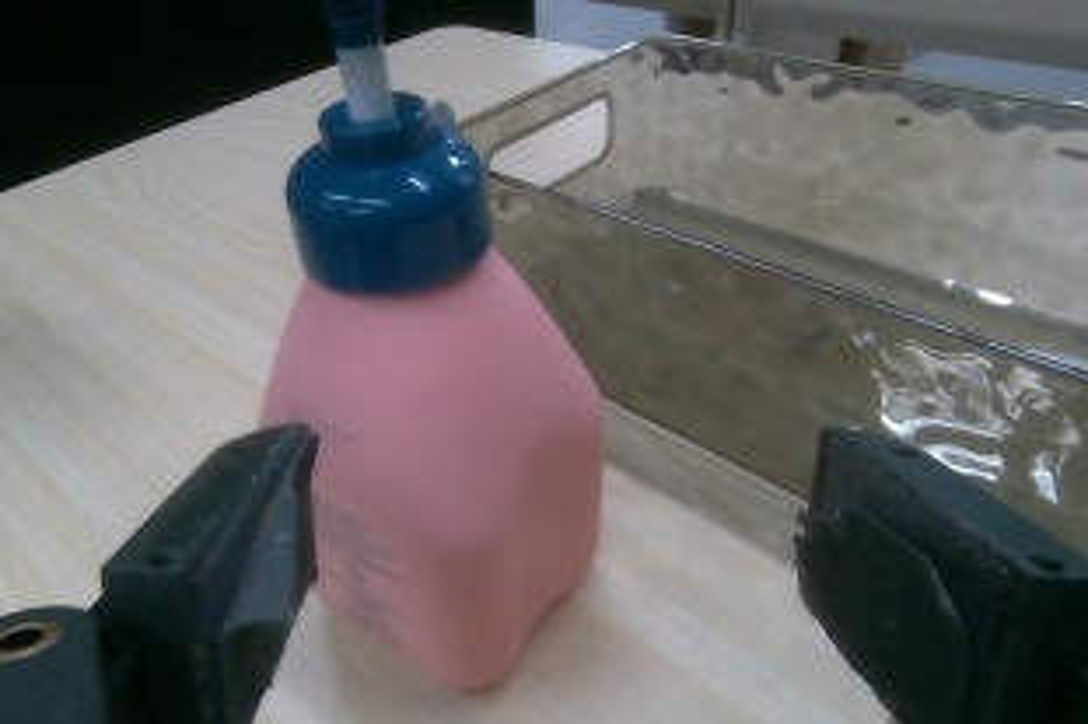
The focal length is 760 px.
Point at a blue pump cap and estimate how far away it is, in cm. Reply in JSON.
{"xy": [390, 211], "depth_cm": 13.1}
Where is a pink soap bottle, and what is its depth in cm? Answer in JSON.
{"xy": [435, 379], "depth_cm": 14.5}
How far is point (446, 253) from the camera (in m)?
0.138
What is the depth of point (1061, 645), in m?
0.065
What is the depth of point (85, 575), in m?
0.243
